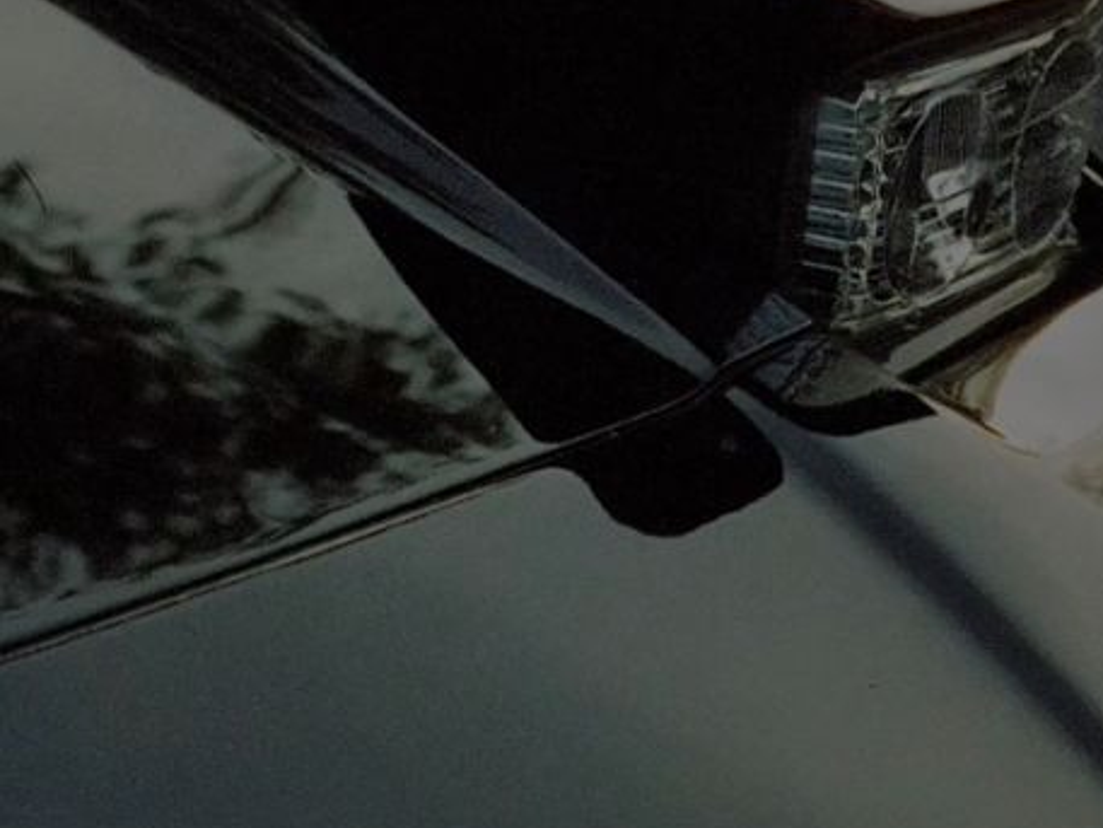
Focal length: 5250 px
What's the range from the camera to the headlight lens (meters)? No need to be exact. -> Estimated at 2.1 metres.
